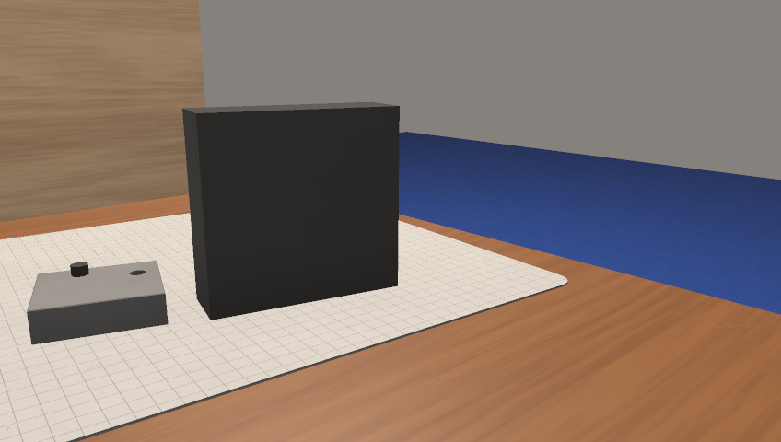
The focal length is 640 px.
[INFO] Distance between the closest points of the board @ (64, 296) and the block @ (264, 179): 2 centimetres
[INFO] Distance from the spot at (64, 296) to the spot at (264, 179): 12 centimetres
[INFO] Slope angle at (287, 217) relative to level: 90 deg
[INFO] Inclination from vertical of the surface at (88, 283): 90 deg
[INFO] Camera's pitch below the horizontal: 15 deg
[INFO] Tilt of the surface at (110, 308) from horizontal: 90 deg
